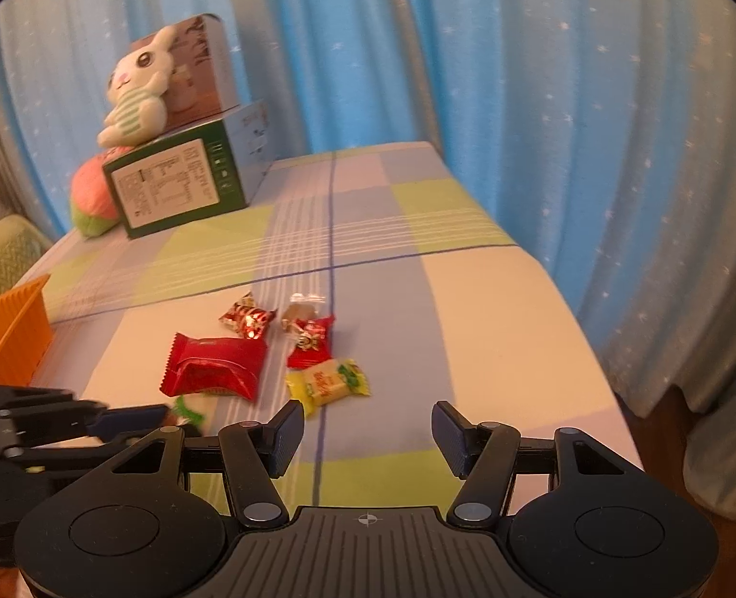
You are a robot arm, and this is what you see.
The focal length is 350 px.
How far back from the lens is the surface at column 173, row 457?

0.069 m

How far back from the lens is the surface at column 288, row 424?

0.111 m

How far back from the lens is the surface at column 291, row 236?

0.363 m

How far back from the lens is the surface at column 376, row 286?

0.280 m

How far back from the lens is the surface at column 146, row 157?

0.386 m

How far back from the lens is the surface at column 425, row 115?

0.577 m

